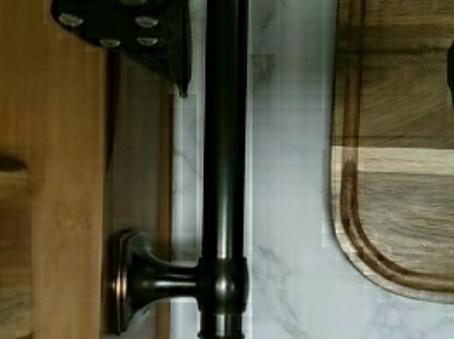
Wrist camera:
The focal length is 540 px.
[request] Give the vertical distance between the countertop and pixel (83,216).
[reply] 130 mm
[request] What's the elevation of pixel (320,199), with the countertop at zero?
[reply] 0 mm
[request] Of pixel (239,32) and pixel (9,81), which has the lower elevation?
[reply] pixel (239,32)
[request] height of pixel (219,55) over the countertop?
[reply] 84 mm
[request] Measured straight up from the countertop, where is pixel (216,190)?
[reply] 83 mm
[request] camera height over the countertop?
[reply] 352 mm
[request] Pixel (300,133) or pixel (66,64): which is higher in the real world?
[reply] pixel (66,64)
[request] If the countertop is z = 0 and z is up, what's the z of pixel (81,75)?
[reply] 130 mm
